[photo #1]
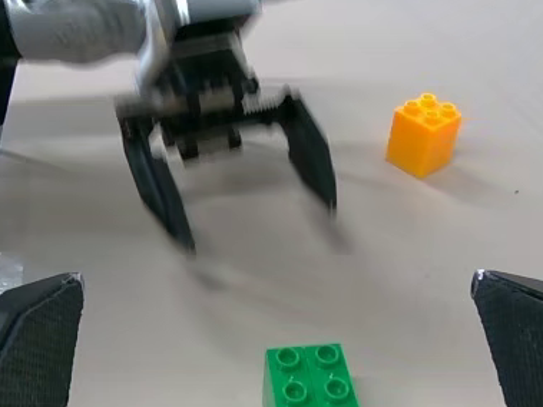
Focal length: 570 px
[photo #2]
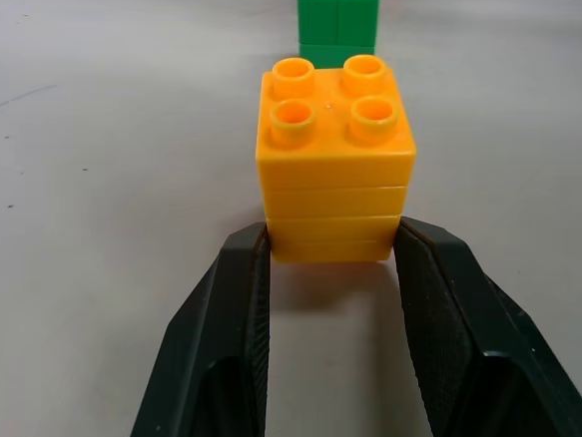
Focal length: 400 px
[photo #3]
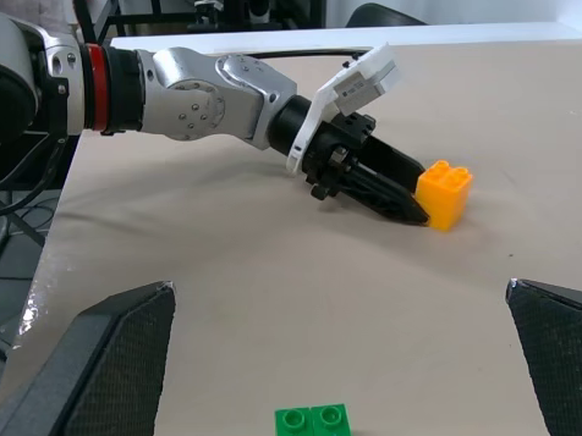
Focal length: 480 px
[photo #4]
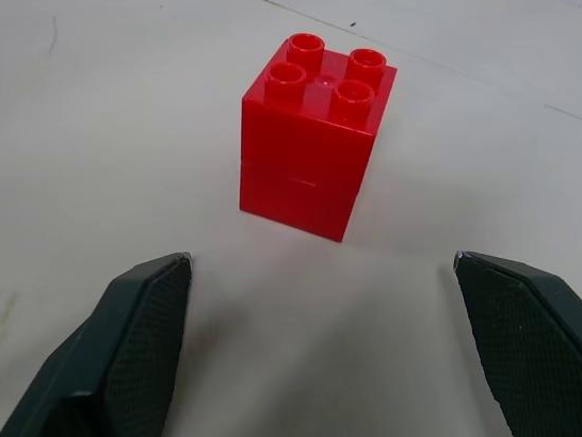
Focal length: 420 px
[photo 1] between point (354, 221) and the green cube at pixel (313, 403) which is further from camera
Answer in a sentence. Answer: It would be point (354, 221).
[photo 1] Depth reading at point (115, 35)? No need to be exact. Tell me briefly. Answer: 311 mm.
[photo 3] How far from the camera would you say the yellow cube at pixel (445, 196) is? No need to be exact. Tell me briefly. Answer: Maybe 348 mm.
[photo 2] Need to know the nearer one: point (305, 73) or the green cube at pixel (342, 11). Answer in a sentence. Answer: The nearer one is point (305, 73).
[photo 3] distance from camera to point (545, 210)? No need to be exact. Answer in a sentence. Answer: It's 384 mm away.
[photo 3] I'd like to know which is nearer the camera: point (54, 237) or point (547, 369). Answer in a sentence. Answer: Point (547, 369) is closer.
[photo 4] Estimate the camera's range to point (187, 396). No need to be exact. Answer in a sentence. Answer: It's roughly 84 mm from the lens.
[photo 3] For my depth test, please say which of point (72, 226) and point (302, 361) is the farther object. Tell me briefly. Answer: Probably point (72, 226).
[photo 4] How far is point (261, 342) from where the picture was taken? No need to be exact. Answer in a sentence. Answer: Point (261, 342) sits about 94 mm away.
